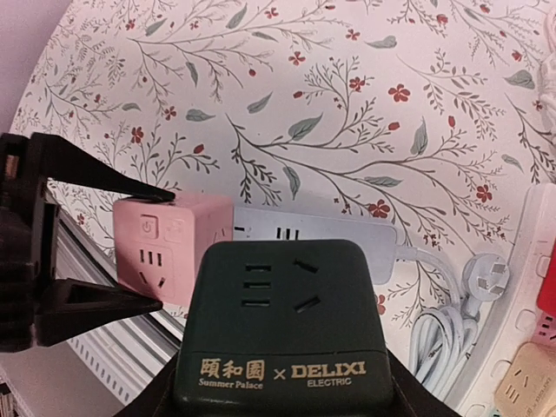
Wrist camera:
Q: What's the camera's distance to the spot at pixel (98,350), in millimetres? Answer in JSON.
A: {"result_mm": 289}
Q: Is the spot at pixel (193,250) nearer the camera than the green cube at (278,321) is? Answer in JSON.
A: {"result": false}
Q: For this image, is the spot at pixel (105,276) less than 600mm away from the camera? Answer in JSON.
A: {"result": true}
Q: Does the spot at pixel (281,171) fall at a range of less than 200mm from the camera? Answer in JSON.
A: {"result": false}
Q: need distance the spot at pixel (193,250) to the green cube at (278,321)
[millimetres] Answer in JSON.
A: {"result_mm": 93}
Q: Tell me if the spot at pixel (185,379) is beyond 90mm from the camera. Answer in JSON.
A: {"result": false}
Q: Is the spot at pixel (319,301) farther from the camera than the spot at pixel (133,135)? Answer in JSON.
A: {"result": false}
